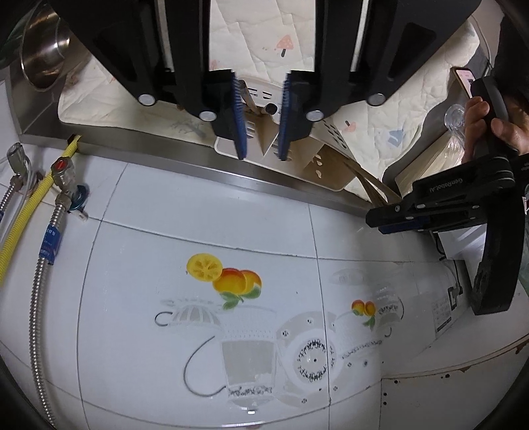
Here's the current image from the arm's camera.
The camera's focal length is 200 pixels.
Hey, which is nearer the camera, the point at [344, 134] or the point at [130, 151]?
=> point at [130, 151]
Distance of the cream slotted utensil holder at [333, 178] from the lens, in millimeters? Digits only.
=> 310
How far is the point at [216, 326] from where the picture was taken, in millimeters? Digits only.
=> 204
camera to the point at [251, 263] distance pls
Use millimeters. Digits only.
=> 270
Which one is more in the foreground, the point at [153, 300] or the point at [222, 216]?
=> point at [153, 300]
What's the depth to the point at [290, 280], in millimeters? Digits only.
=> 278
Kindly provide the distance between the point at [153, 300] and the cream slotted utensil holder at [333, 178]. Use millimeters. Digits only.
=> 306
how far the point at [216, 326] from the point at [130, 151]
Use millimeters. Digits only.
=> 278
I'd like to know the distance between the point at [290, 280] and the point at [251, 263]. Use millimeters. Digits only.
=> 62
